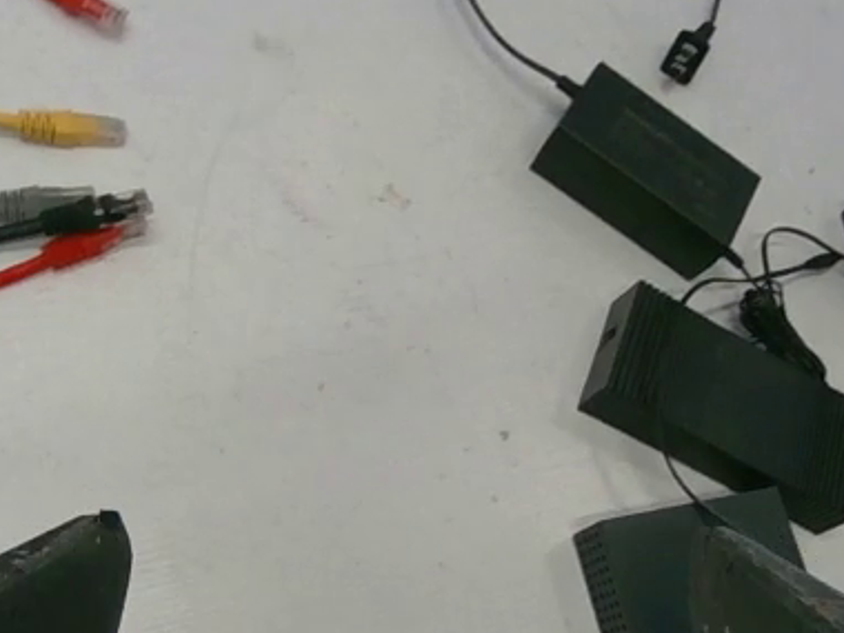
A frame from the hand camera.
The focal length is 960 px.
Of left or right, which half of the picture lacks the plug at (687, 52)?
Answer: left
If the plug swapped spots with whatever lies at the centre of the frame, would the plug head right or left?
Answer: left
